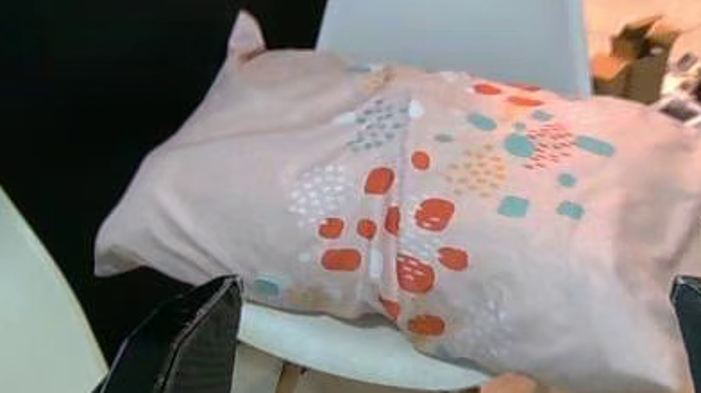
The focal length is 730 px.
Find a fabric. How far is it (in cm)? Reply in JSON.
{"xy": [517, 222], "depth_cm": 63.7}
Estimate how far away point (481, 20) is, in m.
0.886
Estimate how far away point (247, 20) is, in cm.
93.4
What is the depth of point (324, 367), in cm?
70.2
